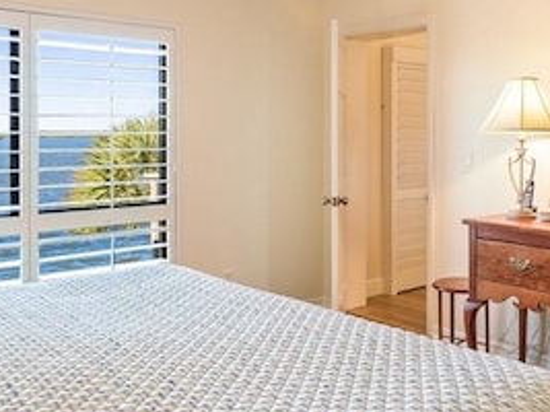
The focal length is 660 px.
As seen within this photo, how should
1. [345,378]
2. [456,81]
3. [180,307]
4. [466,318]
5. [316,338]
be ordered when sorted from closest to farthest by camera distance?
[345,378]
[316,338]
[180,307]
[466,318]
[456,81]

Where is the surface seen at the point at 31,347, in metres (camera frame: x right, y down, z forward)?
(-0.59, 0.34, 1.73)

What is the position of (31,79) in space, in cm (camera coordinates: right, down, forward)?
(-130, -69, 368)

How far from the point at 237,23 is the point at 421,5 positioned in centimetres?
123

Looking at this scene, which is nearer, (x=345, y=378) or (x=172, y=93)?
(x=345, y=378)

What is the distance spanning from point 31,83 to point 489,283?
261 cm

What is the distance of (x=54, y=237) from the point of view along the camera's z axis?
12.6 ft

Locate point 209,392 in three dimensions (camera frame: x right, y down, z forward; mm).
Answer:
(-128, 371, 1405)

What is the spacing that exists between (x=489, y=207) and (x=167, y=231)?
196cm

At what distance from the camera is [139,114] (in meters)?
4.07

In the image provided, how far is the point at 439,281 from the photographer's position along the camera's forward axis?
3.76 meters

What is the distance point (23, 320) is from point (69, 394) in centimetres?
62

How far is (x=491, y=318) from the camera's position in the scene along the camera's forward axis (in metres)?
3.88

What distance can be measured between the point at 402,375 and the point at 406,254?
4.16m

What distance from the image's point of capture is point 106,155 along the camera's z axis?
3.98 meters

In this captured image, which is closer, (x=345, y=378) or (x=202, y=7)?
(x=345, y=378)

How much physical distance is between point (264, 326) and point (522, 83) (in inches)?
86.5

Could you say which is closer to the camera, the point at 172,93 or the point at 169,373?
the point at 169,373

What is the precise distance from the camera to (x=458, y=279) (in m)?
3.78

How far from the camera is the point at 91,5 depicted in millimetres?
3839

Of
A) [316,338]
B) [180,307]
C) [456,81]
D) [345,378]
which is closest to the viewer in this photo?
[345,378]

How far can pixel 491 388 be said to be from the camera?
4.46 feet

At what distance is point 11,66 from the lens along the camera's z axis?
3.63 metres
